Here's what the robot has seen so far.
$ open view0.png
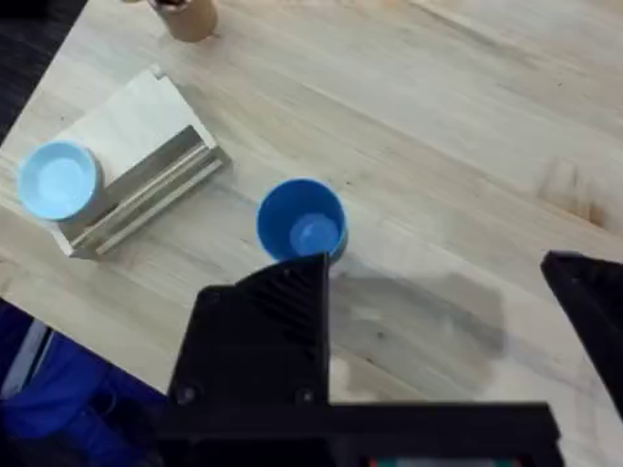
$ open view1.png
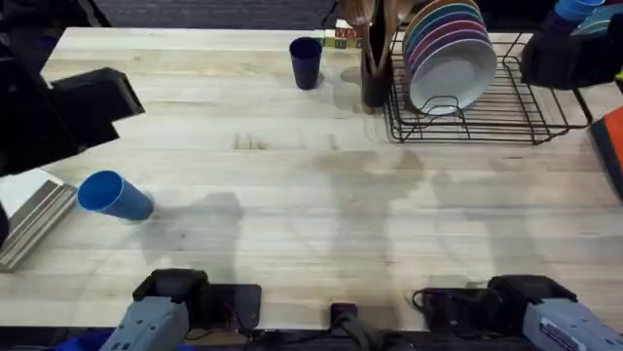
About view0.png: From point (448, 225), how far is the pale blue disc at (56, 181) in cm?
39 cm

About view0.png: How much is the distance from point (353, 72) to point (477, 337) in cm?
31 cm

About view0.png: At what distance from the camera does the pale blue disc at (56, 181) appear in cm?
47 cm

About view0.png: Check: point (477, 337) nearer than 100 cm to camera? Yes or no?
yes

